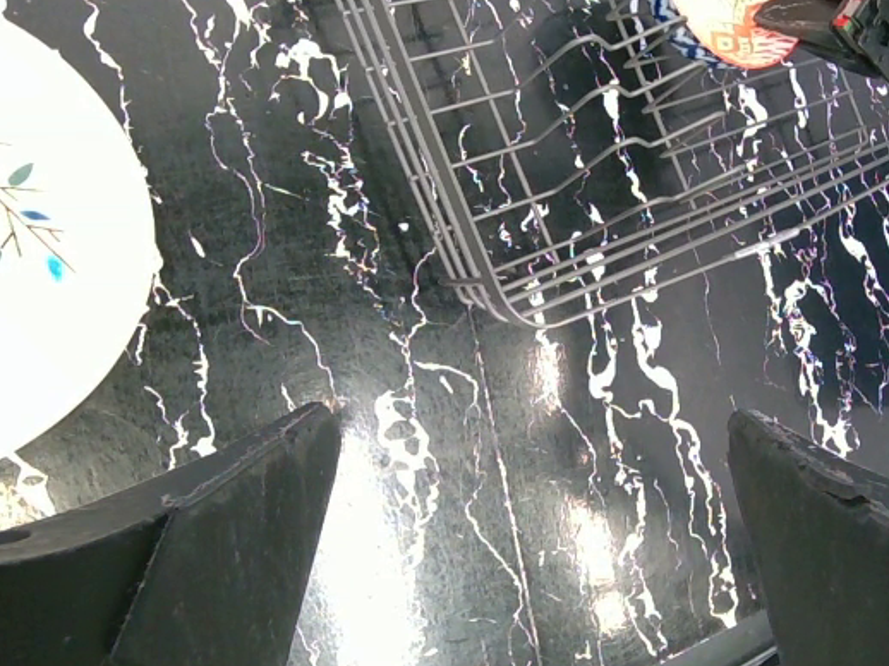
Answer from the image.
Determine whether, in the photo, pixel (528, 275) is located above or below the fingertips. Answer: Above.
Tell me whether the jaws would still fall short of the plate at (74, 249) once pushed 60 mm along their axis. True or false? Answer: True.
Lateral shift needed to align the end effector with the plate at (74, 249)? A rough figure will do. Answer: 202 mm to the left.
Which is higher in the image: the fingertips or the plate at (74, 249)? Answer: The plate at (74, 249).
